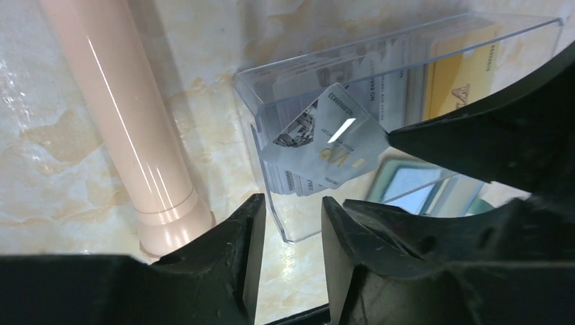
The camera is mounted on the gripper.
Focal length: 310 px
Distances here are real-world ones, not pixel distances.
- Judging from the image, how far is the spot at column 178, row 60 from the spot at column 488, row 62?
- 20.6 centimetres
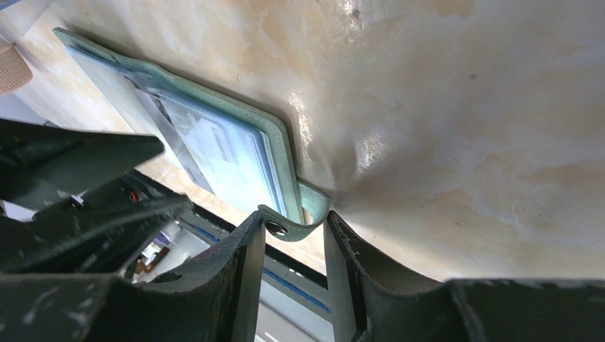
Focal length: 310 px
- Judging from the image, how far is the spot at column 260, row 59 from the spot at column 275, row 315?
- 70.5 centimetres
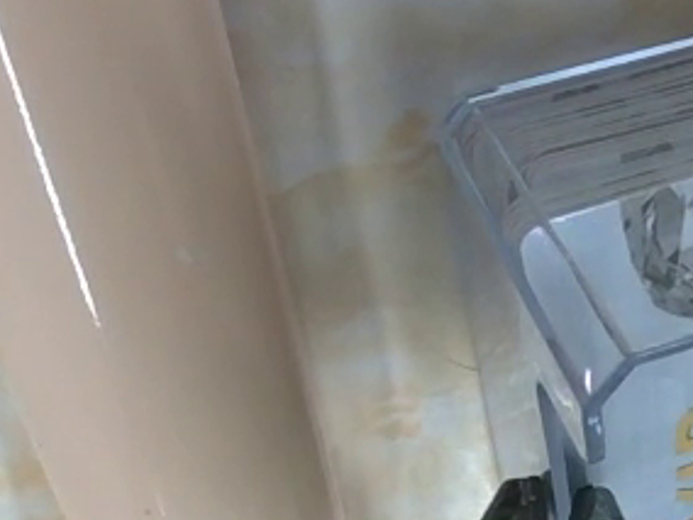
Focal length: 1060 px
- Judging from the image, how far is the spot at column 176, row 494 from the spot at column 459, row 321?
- 5.8 centimetres
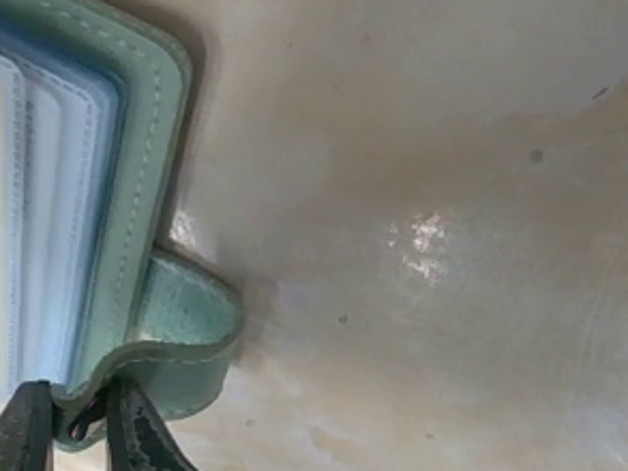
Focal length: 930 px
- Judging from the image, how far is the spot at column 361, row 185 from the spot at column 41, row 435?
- 5.2 centimetres
